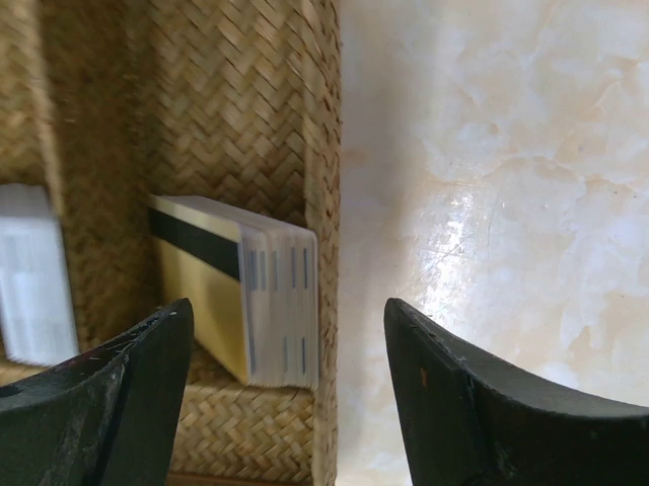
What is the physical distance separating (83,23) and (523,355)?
0.722 ft

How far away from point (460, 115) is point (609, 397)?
14.6cm

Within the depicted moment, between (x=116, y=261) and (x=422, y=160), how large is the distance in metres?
0.128

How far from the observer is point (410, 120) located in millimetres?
177

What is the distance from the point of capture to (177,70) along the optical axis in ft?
0.580

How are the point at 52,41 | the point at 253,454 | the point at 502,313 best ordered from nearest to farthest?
the point at 52,41, the point at 502,313, the point at 253,454

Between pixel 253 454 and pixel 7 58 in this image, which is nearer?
pixel 7 58

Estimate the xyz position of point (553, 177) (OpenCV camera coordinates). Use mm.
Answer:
(91, -26, 179)

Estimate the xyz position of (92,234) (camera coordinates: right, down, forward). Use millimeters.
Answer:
(-81, -3, 149)

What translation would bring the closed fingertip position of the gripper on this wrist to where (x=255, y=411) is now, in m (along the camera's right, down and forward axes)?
(-0.023, 0.065, 0.073)

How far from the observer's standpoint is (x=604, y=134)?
0.173 meters

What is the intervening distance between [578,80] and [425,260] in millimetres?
89

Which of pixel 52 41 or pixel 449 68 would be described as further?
pixel 449 68

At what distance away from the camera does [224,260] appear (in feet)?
0.453

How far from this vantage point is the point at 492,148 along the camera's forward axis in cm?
17.8

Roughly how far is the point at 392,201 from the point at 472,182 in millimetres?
33

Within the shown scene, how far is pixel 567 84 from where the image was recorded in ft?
0.556

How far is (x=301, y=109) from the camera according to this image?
17.8 centimetres

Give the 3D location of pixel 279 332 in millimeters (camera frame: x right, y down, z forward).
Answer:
(-14, 28, 136)

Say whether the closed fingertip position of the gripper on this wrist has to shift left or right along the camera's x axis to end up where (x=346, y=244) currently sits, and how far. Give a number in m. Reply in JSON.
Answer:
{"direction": "right", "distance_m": 0.022}

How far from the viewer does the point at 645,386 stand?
202 mm

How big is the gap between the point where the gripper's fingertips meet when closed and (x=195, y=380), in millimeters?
43

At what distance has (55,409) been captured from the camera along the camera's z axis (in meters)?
0.061

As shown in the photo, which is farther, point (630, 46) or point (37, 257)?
point (630, 46)

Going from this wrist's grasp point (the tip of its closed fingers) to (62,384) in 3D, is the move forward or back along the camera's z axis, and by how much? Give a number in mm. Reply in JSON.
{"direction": "back", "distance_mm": 74}

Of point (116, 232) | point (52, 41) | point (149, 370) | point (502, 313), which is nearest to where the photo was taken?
point (149, 370)

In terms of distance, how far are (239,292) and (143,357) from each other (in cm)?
4.2
